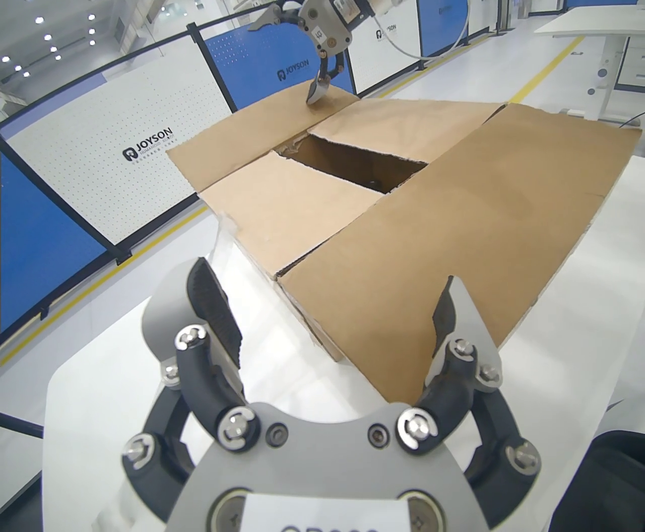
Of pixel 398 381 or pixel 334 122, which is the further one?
pixel 334 122

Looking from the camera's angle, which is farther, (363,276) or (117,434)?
(117,434)

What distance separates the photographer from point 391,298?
0.134 meters

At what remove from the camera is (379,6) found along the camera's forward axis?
0.879 feet

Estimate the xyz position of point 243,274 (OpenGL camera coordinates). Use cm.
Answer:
(-15.4, -1.5, -43.1)

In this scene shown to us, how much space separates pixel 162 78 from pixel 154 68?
7.4cm

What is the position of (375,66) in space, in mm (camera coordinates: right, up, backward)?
(572, 2504, -2906)

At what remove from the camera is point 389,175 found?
1.161 ft

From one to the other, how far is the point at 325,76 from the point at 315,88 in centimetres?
2.0

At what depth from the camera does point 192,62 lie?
5.763 feet

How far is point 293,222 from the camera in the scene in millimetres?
208

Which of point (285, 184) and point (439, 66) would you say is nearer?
point (285, 184)

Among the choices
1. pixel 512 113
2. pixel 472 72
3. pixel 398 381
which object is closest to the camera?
pixel 398 381

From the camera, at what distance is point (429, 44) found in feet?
10.841

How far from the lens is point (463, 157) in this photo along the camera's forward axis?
0.193 metres

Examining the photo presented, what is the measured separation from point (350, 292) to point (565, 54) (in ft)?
14.993

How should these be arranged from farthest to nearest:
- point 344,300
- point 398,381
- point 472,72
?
1. point 472,72
2. point 344,300
3. point 398,381

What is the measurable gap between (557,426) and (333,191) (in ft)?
0.932

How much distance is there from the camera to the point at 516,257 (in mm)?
132

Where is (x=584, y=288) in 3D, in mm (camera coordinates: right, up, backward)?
(288, -26, -251)

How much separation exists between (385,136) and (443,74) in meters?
3.901

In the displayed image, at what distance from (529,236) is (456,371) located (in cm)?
11.4

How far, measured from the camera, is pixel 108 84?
4.939 ft
